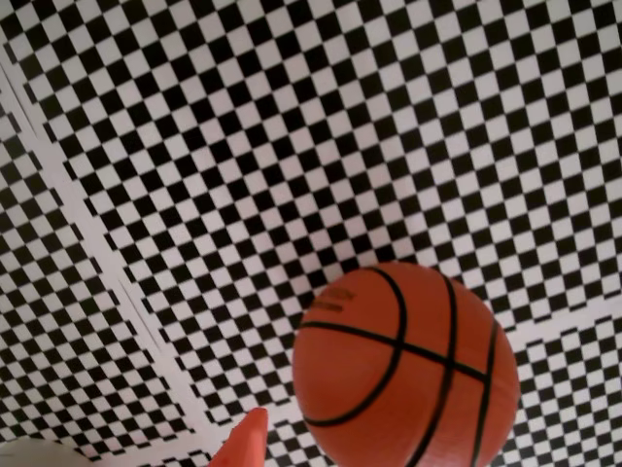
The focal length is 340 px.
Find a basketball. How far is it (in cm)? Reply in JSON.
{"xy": [403, 365], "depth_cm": 7.6}
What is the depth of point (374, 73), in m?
0.105
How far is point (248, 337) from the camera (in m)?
0.132
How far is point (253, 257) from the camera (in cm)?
12.3
